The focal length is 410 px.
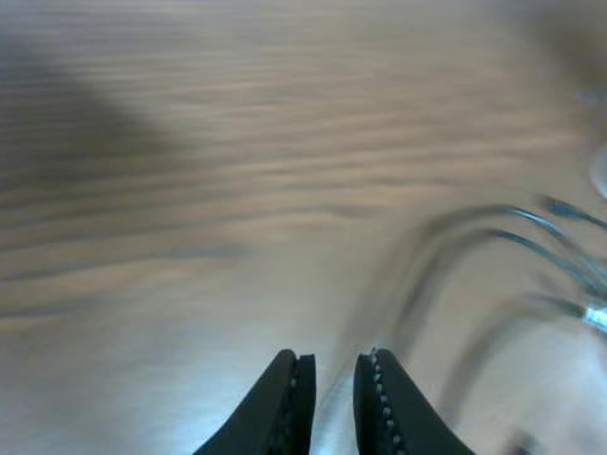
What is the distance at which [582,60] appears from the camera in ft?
1.378

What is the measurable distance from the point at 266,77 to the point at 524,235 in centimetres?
24.3

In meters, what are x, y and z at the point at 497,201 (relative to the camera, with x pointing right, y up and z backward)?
(0.162, 0.022, -0.331)

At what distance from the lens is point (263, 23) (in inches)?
11.41

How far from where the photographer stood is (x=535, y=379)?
12.01 inches

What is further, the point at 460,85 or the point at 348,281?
the point at 460,85

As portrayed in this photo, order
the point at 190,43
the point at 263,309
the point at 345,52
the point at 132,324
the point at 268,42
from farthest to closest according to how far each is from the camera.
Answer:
the point at 345,52 > the point at 268,42 > the point at 190,43 > the point at 263,309 > the point at 132,324

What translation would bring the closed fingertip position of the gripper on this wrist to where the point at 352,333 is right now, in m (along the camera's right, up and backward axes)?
(0.025, -0.034, -0.167)

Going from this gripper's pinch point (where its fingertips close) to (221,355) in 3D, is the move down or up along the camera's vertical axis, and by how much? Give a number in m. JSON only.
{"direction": "down", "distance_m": 0.038}

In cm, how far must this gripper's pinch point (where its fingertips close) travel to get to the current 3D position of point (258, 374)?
15.4

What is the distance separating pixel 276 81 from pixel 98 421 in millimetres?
224

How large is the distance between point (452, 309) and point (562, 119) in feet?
0.792

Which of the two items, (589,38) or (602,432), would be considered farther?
(589,38)

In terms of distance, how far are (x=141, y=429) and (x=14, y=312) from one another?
0.272 feet

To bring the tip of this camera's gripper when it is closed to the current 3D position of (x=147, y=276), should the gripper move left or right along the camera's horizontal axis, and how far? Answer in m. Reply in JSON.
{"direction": "left", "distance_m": 0.091}

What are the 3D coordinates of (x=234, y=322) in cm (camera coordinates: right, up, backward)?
(-3.9, -5.5, -23.9)

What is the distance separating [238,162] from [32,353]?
14.6cm

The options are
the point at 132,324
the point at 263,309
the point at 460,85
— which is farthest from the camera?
the point at 460,85

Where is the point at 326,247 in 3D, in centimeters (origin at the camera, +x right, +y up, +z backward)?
(1.6, -1.3, -26.9)

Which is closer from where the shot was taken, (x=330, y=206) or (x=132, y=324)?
(x=132, y=324)

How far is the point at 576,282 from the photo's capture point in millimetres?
343

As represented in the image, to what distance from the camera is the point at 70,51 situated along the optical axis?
0.241 m

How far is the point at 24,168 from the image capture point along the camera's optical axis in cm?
22.1

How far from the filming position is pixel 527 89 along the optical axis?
1.236 feet

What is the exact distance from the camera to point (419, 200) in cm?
30.3

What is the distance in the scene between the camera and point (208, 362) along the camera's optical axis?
23.0cm

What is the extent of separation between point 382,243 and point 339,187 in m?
0.049
